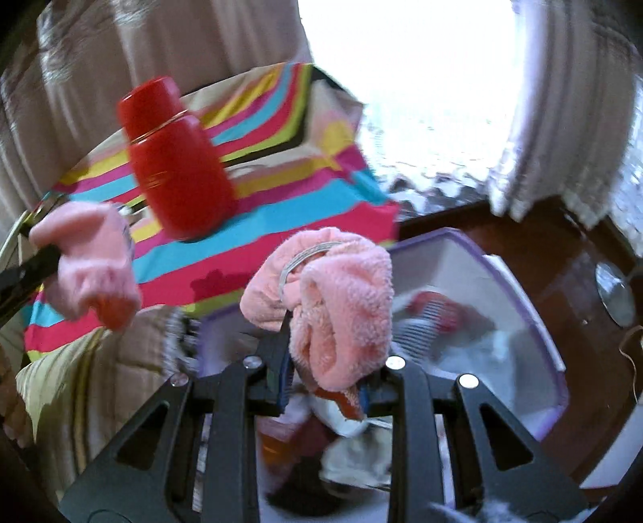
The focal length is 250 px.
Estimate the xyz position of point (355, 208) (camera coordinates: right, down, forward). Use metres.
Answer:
(0.041, -0.054, 0.308)

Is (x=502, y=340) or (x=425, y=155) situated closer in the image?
(x=502, y=340)

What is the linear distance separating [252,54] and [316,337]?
69.8cm

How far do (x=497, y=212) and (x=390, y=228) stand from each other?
0.979 metres

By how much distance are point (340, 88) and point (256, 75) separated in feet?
1.080

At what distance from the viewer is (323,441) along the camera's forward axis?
0.192 meters

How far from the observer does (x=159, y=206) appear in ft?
0.888

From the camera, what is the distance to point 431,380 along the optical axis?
0.235 ft

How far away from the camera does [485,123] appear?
0.783 metres

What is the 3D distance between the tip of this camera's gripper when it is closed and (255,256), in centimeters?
17.9

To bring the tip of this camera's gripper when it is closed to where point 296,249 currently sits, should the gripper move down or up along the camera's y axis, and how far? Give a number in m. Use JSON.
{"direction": "up", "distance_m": 0.038}

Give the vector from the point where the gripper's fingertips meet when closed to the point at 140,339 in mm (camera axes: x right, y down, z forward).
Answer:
(-168, 43, 40)

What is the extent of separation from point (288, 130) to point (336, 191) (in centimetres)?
24.2

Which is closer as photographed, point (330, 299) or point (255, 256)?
point (330, 299)

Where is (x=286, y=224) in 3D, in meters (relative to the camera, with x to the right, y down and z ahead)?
(-0.047, -0.034, 0.310)

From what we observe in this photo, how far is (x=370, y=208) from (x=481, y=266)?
15.2 centimetres

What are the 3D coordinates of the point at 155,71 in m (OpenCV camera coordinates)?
(-0.443, -0.474, 0.406)

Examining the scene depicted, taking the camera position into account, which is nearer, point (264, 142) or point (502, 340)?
point (502, 340)

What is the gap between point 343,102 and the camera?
0.371 metres

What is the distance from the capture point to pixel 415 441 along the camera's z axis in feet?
0.144

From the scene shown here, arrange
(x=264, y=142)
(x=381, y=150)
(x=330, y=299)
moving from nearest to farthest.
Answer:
(x=330, y=299), (x=264, y=142), (x=381, y=150)

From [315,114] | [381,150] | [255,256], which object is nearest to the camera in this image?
[255,256]

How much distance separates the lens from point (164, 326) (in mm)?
194

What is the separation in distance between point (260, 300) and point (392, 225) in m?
0.212

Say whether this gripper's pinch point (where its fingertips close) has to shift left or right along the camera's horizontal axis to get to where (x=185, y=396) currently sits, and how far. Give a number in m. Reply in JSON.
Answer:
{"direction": "left", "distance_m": 0.043}

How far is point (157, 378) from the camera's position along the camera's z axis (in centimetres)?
15.0

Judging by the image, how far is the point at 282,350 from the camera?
3.37 inches
